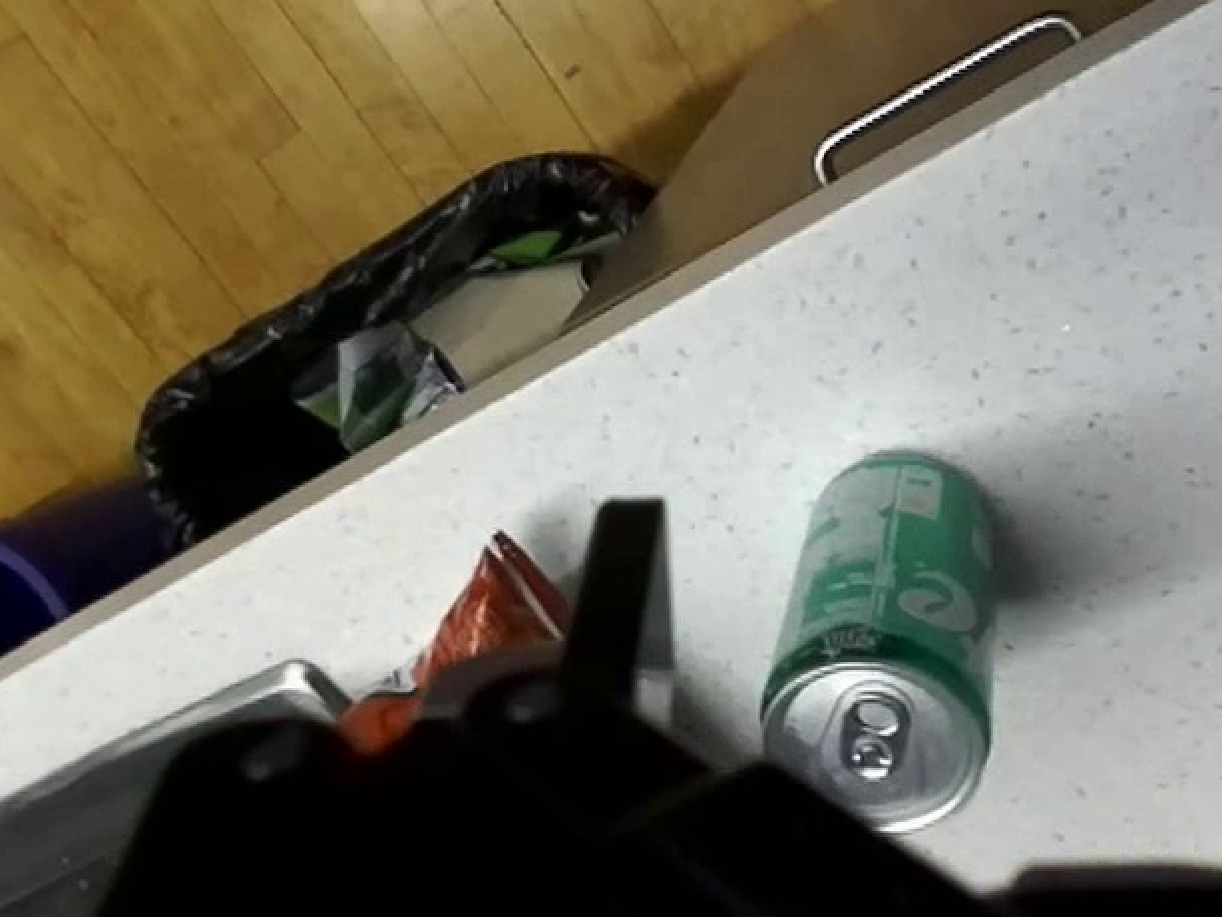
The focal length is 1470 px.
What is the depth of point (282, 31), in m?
1.230
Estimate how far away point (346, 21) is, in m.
1.220
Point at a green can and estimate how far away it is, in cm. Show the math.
Location: (879, 678)
Endpoints: (780, 637), (989, 644)
Size in pixels = sqrt((989 - 780)^2 + (644 - 637)^2) = 209 px
Actual size: about 5.2 cm
Distance = focal length * actual size / size in pixels = 1470 * 5.2 / 209 = 36.6 cm
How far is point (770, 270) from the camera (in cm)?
40.7
